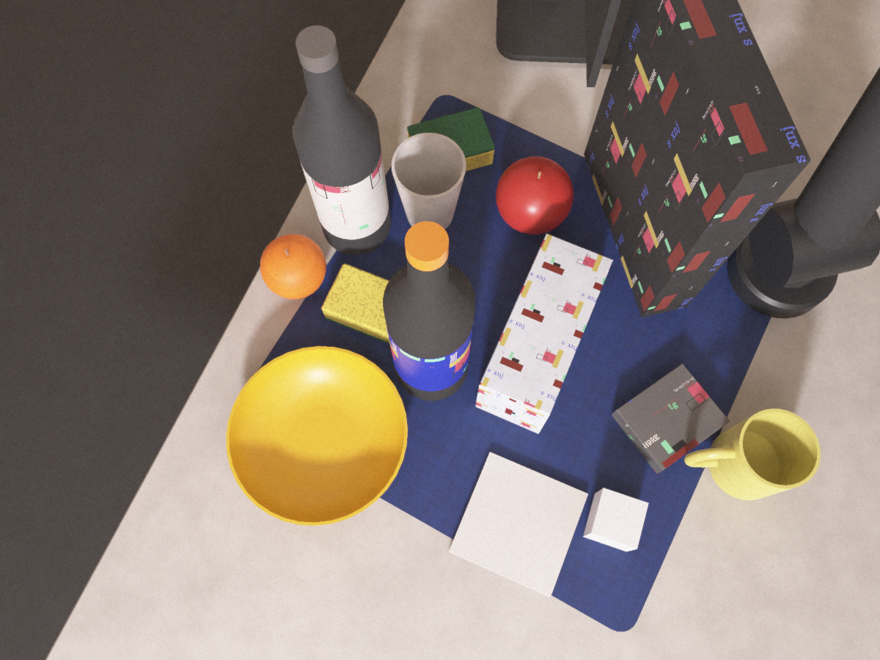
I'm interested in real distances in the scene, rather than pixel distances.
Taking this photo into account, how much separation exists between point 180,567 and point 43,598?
0.864 meters

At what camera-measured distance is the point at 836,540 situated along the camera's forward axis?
2.495 ft

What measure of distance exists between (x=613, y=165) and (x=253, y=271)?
1.005 meters

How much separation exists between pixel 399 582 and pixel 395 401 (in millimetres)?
173

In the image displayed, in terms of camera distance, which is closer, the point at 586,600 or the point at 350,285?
the point at 586,600

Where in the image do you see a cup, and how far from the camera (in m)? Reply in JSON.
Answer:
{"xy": [429, 176], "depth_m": 0.849}

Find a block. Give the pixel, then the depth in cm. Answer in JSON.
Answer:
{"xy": [616, 520], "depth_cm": 72.3}

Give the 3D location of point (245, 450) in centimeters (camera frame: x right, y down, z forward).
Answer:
(-19.0, 11.8, 76.4)

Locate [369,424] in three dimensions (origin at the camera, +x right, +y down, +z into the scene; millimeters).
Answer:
(-72, 95, 791)

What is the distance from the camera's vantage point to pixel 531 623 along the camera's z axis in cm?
73.6

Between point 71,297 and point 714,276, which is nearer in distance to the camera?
point 714,276

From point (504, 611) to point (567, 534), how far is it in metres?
0.094

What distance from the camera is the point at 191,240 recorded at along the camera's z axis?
1.659m

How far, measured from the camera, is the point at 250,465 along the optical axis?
2.499 ft

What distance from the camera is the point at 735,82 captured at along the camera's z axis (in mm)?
576

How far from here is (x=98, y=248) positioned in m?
1.653

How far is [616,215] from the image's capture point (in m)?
0.836

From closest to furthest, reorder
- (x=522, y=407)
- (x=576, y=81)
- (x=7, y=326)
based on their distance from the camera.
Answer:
(x=522, y=407) < (x=576, y=81) < (x=7, y=326)

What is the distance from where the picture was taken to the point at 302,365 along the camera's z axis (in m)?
0.790
